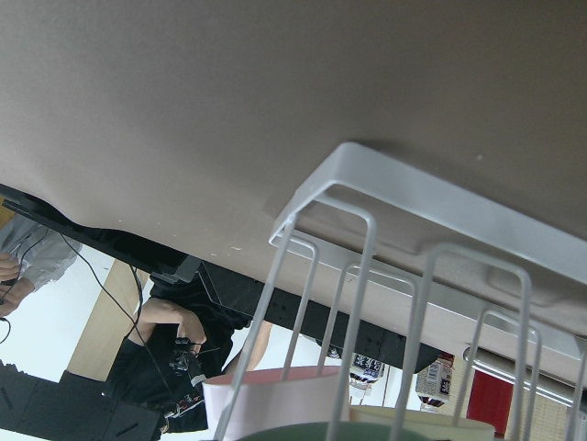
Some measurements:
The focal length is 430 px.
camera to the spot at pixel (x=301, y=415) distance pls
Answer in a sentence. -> Along the camera's viewing axis, the spot at pixel (x=301, y=415) is 187 mm out.
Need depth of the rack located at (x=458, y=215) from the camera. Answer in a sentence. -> In this image, the depth of the rack located at (x=458, y=215) is roughly 134 mm.
